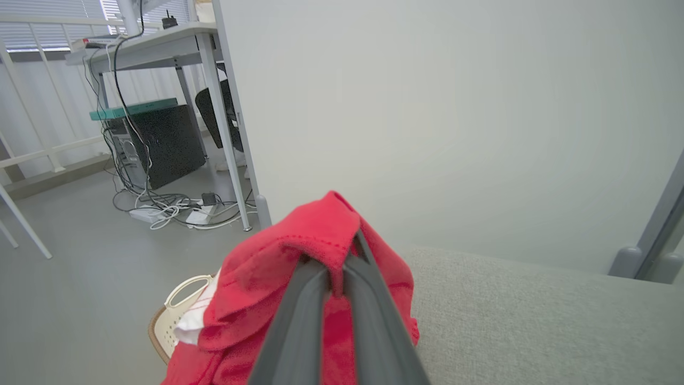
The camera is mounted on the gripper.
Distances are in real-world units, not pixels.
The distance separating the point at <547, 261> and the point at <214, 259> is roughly 109.3 centimetres.
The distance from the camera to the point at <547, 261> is 60.9 centimetres.
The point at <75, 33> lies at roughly 197.1 centimetres from the camera.
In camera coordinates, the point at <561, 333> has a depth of 23.2 centimetres.
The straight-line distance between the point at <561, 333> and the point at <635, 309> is 9.7 centimetres.
